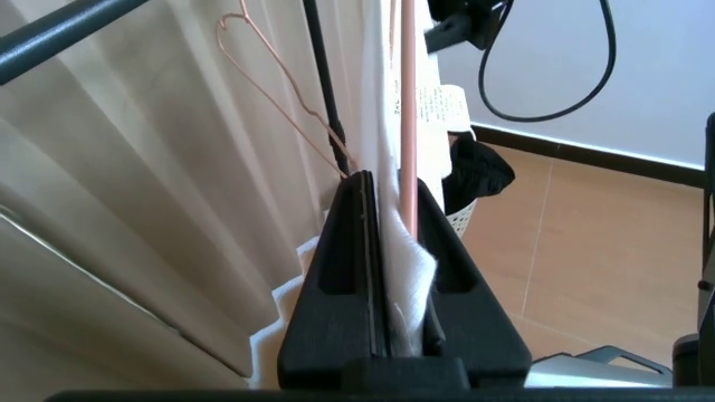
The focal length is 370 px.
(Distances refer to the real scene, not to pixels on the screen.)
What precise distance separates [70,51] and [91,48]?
3.7 cm

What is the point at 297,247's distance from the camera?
4.733 feet

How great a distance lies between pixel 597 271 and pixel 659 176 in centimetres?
55.2

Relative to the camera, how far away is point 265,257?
123.2 centimetres

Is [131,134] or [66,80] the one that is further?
[131,134]

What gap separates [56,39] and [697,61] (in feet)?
5.47

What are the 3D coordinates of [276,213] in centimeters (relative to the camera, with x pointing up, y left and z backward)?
(-4.0, 24.9, -117.8)

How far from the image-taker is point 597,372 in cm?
89.0

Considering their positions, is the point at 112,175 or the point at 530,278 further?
the point at 530,278

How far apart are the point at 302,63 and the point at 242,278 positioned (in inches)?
25.48

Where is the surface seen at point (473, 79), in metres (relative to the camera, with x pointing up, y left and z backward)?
(0.532, -0.522, -1.598)

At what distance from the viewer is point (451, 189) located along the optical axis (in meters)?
1.29

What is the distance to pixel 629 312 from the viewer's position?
1.19 metres

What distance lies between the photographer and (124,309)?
710 mm

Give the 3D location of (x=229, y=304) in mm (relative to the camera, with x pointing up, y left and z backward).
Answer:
(-305, 368, -1080)

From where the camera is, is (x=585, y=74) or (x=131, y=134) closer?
(x=131, y=134)

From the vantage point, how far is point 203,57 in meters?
0.78

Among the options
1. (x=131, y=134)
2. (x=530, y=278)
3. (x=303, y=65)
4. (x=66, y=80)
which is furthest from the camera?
(x=530, y=278)

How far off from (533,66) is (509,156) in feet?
1.39

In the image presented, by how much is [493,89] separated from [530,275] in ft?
2.64

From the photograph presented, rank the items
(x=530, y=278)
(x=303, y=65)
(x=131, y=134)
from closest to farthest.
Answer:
(x=131, y=134)
(x=303, y=65)
(x=530, y=278)

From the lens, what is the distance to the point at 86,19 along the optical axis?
0.41 metres

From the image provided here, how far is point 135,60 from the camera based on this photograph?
0.64m
